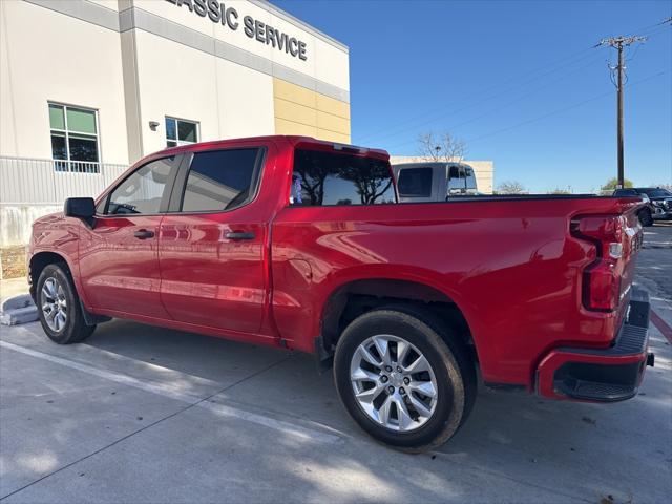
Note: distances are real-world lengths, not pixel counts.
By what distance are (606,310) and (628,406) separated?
1804 millimetres

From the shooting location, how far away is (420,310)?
2.97 metres

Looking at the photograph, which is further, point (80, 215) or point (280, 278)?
point (80, 215)

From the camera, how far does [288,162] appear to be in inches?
141

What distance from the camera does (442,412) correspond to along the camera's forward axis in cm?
282

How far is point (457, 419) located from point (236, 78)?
67.5 feet

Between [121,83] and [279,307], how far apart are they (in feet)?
52.9

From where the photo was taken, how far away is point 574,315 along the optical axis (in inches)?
94.7

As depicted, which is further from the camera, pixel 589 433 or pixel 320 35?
pixel 320 35

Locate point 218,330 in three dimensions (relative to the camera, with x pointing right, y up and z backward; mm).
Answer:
(-922, -616, -3914)

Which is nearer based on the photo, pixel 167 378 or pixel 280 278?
pixel 280 278

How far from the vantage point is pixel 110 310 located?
4.69 metres

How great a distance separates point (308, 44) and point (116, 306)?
23.6m

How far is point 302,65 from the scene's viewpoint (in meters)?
25.0

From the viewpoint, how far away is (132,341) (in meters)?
5.43

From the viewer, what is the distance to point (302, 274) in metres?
3.28

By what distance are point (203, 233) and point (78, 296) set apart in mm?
2139

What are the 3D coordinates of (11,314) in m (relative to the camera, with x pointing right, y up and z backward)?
(-4.04, -0.78, -6.18)

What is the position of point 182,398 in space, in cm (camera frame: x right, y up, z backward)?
(-120, -114, -388)

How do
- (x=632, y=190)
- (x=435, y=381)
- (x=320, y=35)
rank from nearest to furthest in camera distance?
(x=435, y=381)
(x=632, y=190)
(x=320, y=35)

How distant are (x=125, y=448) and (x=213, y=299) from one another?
1162 mm

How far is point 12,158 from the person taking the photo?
13727mm

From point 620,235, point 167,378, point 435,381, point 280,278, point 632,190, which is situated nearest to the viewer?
point 620,235
